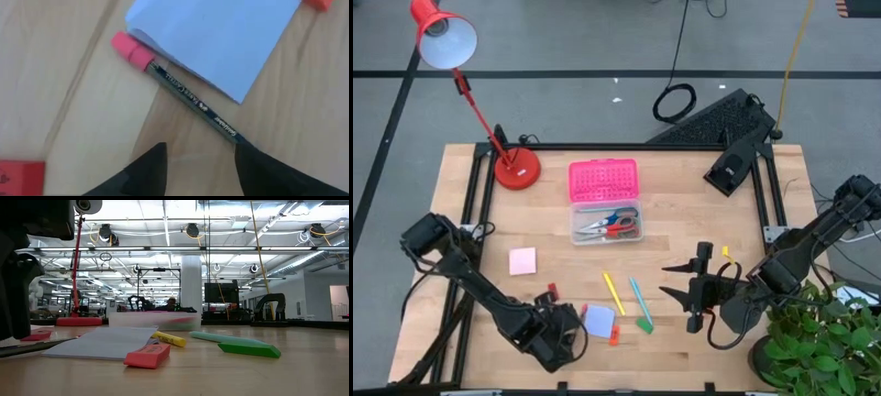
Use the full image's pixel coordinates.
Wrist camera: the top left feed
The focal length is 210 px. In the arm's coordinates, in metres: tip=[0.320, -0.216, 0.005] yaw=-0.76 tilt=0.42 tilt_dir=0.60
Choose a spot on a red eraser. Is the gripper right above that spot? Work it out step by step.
Red eraser: at (7, 177)
Spot straight below the gripper: (197, 149)
Error right in the image ≈ -0.104 m
Error up in the image ≈ -0.014 m
Image right, in the arm's axes = (cos(yaw), sin(yaw)) = (cos(-0.76), sin(-0.76)) = (0.725, -0.689)
Image up, in the arm's axes = (-sin(yaw), cos(yaw)) = (0.689, 0.725)
Move = error right × image right + error up × image up = -0.104 × (0.725, -0.689) + (-0.014) × (0.689, 0.725) = (-0.085, 0.062) m
Target = tip + move = (0.320, -0.216) + (-0.085, 0.062) = (0.235, -0.154) m
Length of the move = √((-0.085)² + 0.062²) = 0.105 m
Lined up (within 0.02 m)? 0.105 ≥ 0.02, so no
